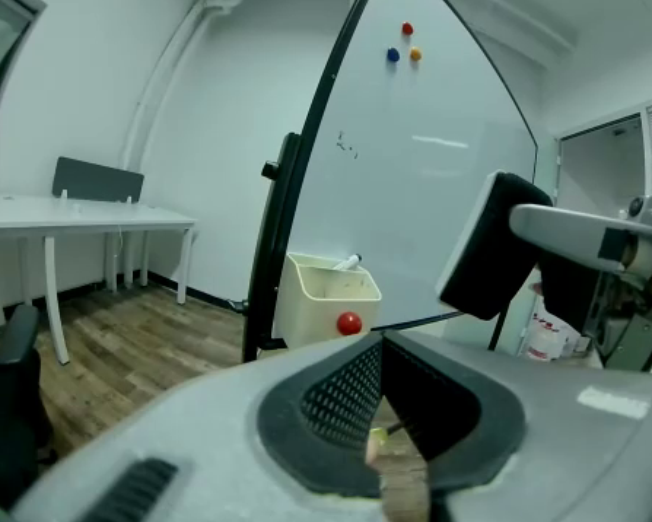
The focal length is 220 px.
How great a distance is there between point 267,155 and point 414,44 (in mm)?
1633

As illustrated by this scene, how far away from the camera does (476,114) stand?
1.453ft

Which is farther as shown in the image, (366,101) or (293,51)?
(293,51)

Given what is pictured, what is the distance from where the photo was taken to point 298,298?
0.269 m

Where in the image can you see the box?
[328,293]

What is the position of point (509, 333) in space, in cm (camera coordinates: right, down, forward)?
(167.0, 75.4, 160.5)

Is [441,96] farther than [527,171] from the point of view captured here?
No

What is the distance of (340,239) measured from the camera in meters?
0.366

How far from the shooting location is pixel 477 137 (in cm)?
47.0

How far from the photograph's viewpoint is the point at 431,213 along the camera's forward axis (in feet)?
1.485

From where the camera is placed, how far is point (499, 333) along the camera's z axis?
96.4cm

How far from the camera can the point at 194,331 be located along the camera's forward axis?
162.1 centimetres

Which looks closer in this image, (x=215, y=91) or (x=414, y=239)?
(x=414, y=239)

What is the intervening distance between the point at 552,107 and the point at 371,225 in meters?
2.764

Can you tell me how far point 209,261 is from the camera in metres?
1.969

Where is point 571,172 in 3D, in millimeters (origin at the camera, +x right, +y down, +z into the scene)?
(2297, -778, 1177)

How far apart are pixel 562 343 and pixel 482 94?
2636 millimetres

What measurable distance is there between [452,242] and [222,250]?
1890 mm
